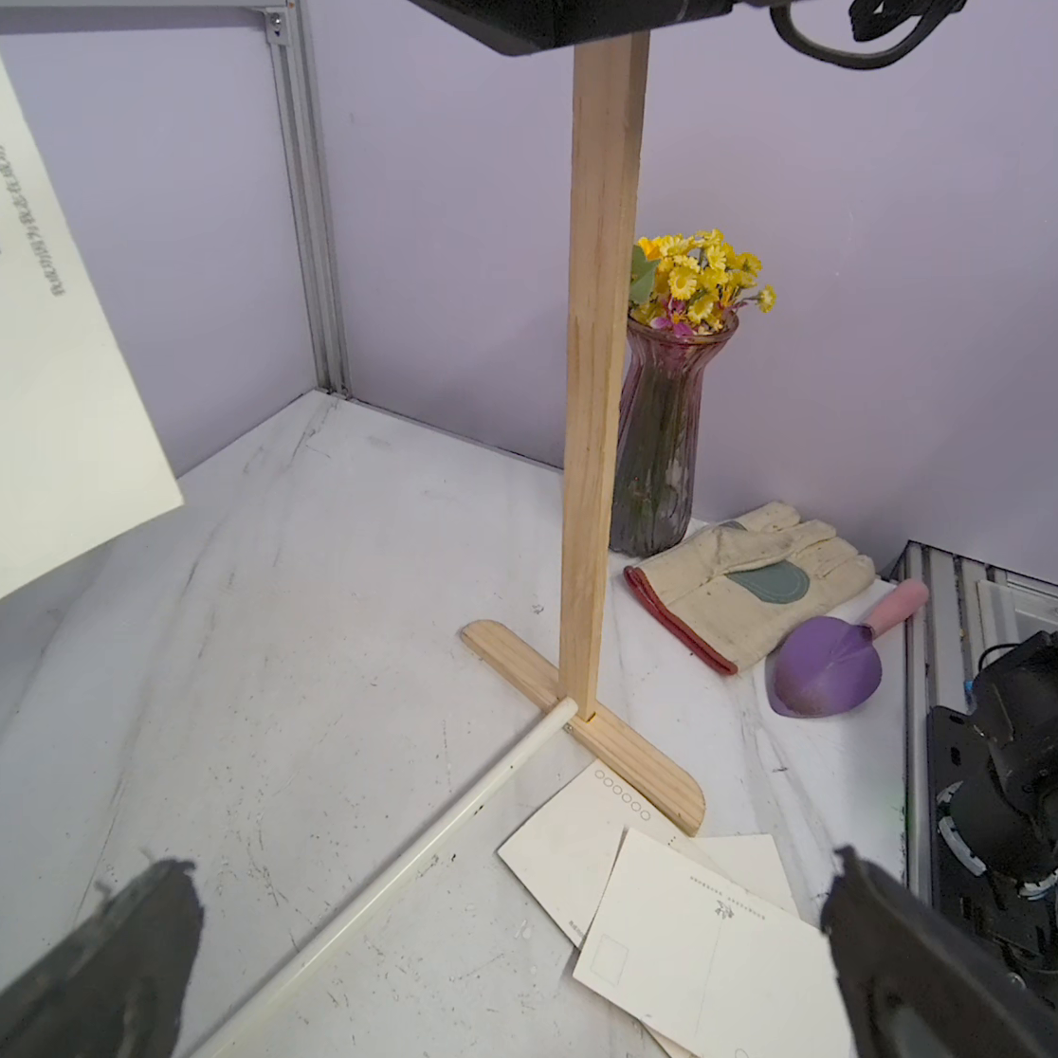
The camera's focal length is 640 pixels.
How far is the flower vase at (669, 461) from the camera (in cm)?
58.6
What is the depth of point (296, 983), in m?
0.346
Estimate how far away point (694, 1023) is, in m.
0.345
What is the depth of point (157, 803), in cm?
41.7
